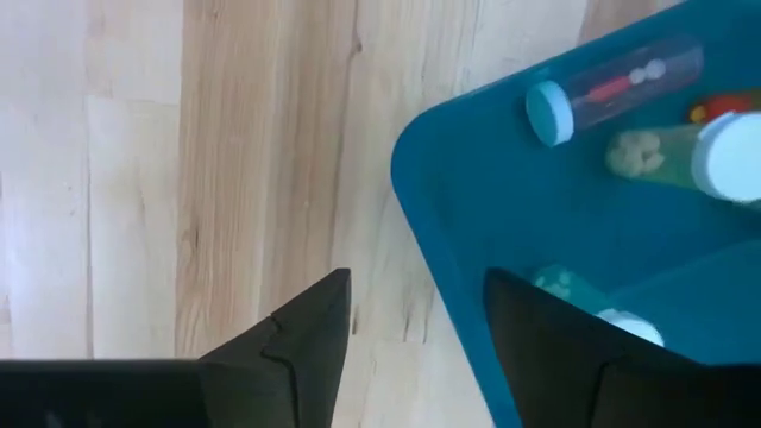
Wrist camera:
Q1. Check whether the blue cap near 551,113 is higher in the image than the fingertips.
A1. Yes.

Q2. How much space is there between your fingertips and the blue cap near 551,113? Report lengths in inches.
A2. 3.6 inches.

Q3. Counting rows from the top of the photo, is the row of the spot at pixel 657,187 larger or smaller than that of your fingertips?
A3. Smaller.

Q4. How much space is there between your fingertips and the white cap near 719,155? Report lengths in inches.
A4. 3.9 inches.

